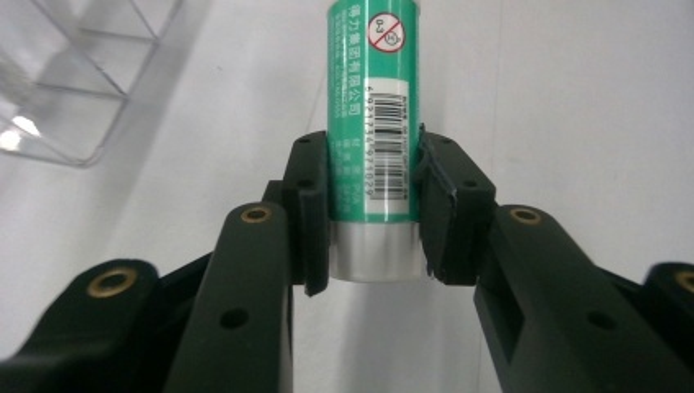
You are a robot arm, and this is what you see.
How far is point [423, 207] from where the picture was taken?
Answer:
9.4 cm or so.
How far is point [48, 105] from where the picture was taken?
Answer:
19.1 cm or so.
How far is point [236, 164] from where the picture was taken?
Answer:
17.4 cm or so.
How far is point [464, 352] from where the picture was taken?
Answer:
13.7 cm or so.
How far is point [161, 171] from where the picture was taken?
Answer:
17.4 cm or so.
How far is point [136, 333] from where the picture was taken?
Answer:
5.2 cm or so.
